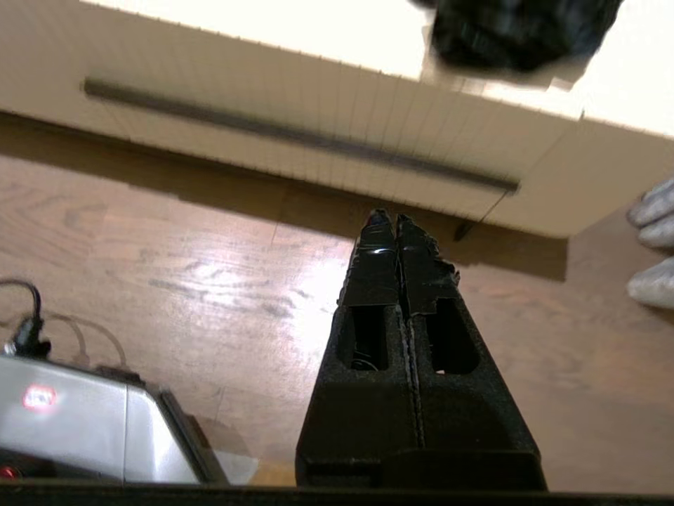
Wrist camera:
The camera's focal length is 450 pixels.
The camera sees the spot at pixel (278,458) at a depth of 729 mm.
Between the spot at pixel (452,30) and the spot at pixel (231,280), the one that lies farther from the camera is the spot at pixel (231,280).
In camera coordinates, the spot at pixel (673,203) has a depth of 787 mm.
